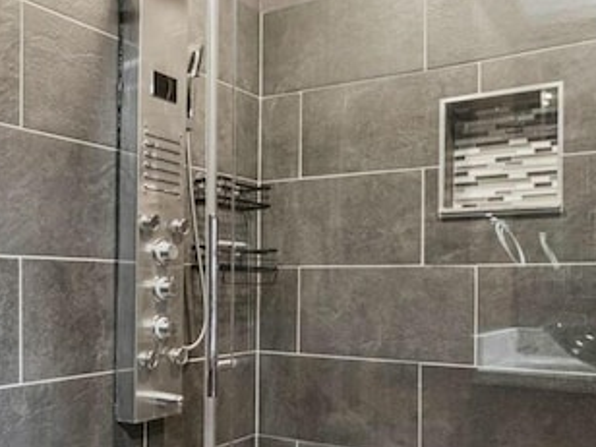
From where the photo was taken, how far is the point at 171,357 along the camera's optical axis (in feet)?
6.22

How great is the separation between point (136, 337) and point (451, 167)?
1.14 meters

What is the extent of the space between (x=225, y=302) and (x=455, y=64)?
3.46ft

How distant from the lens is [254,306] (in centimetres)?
228

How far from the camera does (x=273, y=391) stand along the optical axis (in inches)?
92.9

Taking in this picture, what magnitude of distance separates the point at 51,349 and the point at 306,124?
1236 millimetres

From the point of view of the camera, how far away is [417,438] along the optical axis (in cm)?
218

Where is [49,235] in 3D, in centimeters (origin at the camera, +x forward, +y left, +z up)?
(163, 63, -3)

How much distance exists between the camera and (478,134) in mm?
2198

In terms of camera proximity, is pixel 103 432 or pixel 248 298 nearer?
pixel 103 432

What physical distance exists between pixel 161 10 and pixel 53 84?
0.43m

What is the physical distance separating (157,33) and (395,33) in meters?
0.82

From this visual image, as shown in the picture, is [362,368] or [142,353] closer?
[142,353]

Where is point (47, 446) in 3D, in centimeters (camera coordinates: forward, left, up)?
(158, 63, -56)

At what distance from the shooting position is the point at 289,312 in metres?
2.39

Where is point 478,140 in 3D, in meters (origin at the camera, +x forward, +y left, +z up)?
(2.20, -0.56, 0.25)

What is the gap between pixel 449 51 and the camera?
2.24 m

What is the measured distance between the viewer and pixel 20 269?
1554 millimetres

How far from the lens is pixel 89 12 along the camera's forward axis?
5.95 feet

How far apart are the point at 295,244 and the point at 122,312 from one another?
2.51 ft
